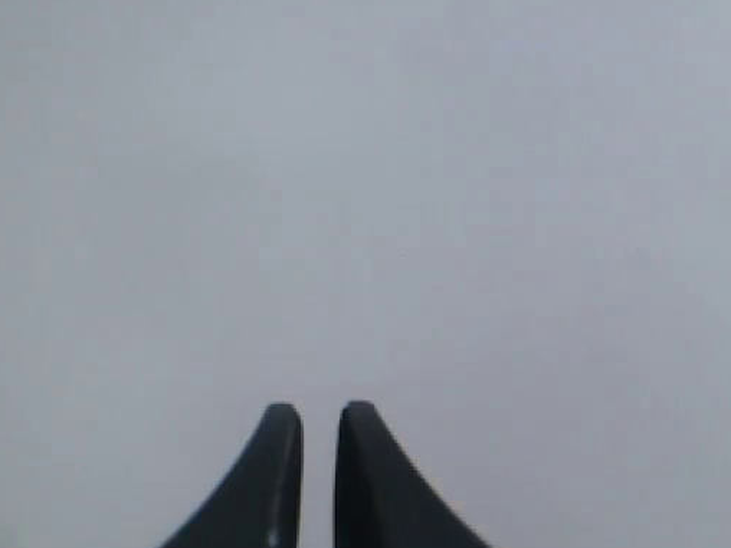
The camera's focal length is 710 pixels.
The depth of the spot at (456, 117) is 25.8 inches.
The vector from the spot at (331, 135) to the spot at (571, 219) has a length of 9.1 inches.
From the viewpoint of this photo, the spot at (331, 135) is 25.9 inches away.
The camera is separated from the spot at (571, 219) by 25.5 inches.
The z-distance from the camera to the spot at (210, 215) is 25.8 inches.
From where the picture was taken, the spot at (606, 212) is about 25.5 inches away.
